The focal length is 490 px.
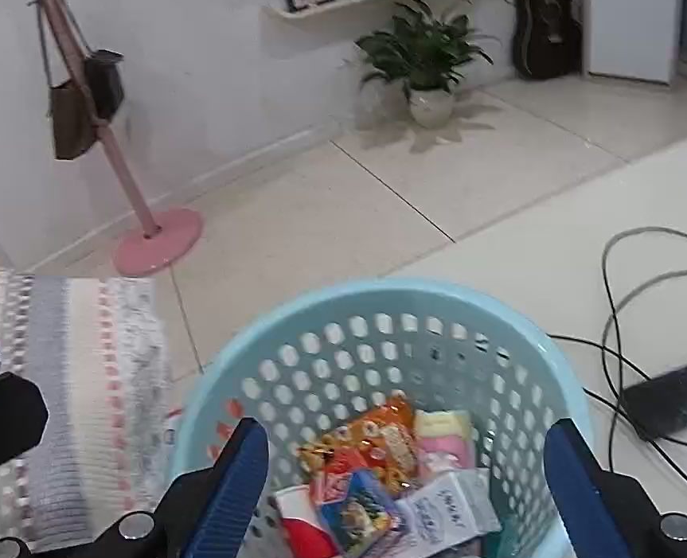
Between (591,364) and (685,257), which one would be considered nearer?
(591,364)

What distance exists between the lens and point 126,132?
165.9 centimetres

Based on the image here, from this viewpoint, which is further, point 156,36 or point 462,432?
point 156,36

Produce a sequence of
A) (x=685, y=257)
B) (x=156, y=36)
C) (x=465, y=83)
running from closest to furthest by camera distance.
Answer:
(x=685, y=257) → (x=156, y=36) → (x=465, y=83)

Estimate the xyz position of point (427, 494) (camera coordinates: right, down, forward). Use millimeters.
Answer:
(59, 160, 335)

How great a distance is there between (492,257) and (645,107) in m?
1.717

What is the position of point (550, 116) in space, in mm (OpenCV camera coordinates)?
(845, -697, 1849)

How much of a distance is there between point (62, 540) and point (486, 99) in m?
2.234

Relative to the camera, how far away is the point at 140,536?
7.4 cm

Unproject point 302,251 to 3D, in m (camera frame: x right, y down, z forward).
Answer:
(-0.127, -0.083, 1.500)

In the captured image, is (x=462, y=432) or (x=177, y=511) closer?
(x=177, y=511)

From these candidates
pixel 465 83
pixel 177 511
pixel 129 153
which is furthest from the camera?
pixel 465 83

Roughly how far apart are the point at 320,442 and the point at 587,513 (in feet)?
1.187

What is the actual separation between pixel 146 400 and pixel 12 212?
5.925ft

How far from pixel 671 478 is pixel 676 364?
0.167 meters

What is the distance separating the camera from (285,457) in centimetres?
40.9

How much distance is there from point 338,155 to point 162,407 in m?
1.697

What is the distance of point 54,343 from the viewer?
28.5 centimetres

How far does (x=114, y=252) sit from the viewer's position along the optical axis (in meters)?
1.767

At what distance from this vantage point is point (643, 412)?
472mm

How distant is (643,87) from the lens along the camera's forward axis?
1.962 metres

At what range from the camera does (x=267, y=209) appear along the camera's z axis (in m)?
1.722

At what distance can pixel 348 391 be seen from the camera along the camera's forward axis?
427 mm
